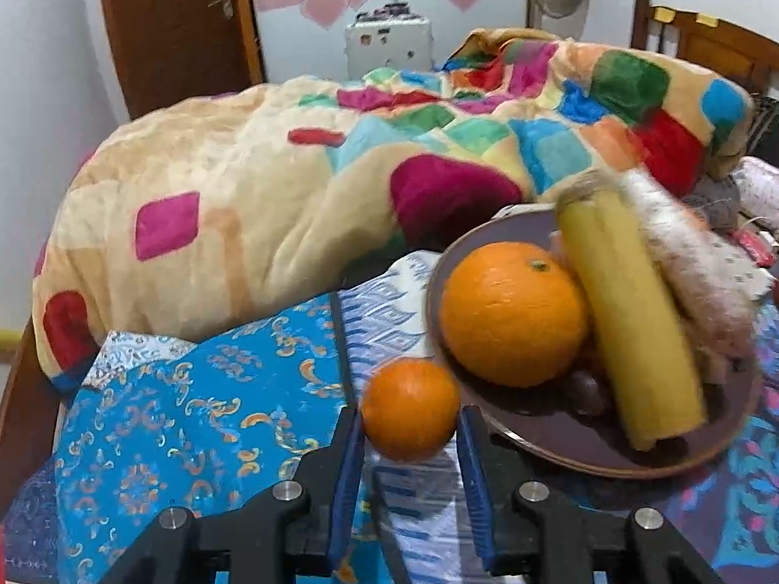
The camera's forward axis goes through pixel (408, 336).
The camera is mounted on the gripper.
so where's the peeled pomelo wedge relative to the camera? x, y, z please, in centimeters, axes x right, y down, z forward. -> (10.6, -2.5, 11.6)
camera frame is x right, y down, z forward. where is the small tangerine, in centimeters? -> (0.0, 2.5, 10.7)
What is the position of the yellow-green banana in centimeters, measured from the camera along the axes x right, y down, z forward? -> (7.9, -0.1, 12.4)
